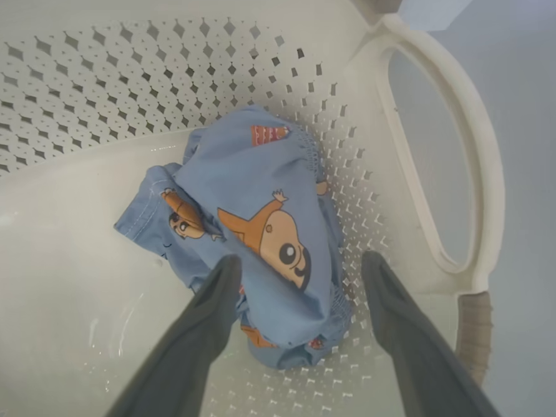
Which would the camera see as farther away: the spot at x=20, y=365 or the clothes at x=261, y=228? spot at x=20, y=365
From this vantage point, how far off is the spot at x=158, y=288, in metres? 0.22
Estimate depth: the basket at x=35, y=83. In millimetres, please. 152
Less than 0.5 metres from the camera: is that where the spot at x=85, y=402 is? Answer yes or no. yes
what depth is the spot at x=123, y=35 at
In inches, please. 6
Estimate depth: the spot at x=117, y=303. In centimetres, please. 22
